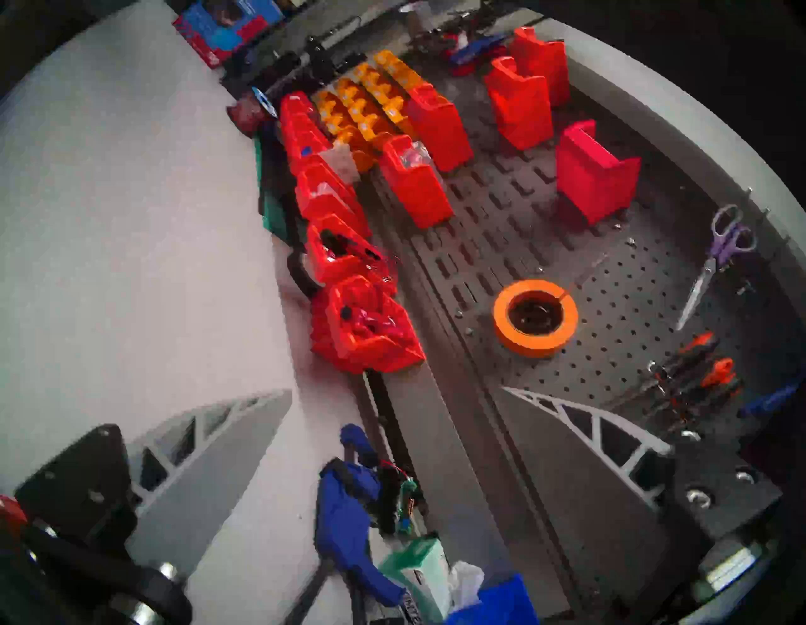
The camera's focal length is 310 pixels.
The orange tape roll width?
around 0.119 m
